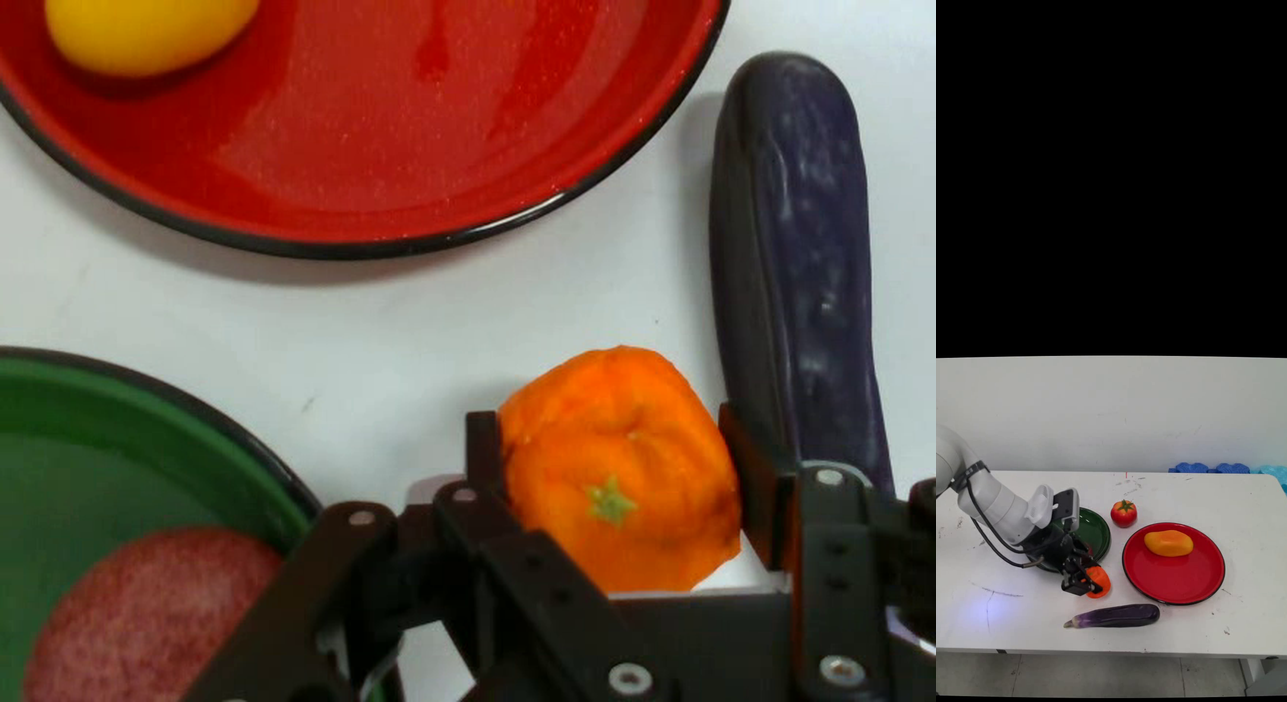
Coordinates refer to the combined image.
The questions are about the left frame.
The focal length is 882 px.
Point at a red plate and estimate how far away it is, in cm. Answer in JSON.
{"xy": [408, 132], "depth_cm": 27.8}
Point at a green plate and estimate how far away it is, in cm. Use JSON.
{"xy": [102, 440], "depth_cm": 22.9}
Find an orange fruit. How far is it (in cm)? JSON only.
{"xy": [620, 467], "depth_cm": 17.4}
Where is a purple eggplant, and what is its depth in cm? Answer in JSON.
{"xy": [795, 248], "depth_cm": 24.3}
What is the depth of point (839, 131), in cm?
25.0
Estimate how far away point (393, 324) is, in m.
0.26
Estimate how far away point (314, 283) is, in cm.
26.7
